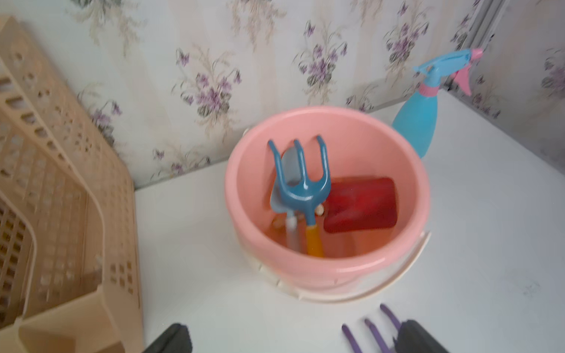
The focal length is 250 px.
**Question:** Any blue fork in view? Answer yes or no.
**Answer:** yes

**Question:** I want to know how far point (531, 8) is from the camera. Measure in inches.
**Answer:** 21.2 in

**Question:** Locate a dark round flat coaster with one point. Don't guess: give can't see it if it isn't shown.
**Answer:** can't see it

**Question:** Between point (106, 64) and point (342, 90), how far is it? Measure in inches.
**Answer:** 17.5 in

